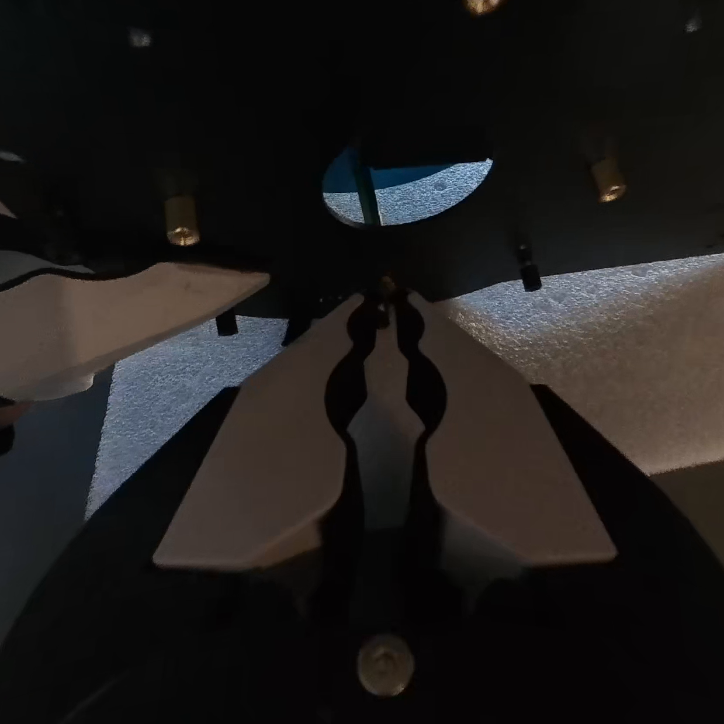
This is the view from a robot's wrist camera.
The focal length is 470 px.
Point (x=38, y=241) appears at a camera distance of eleven centimetres.
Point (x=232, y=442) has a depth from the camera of nine centimetres.
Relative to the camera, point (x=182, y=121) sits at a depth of eight centimetres.
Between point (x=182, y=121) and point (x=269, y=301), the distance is eight centimetres.
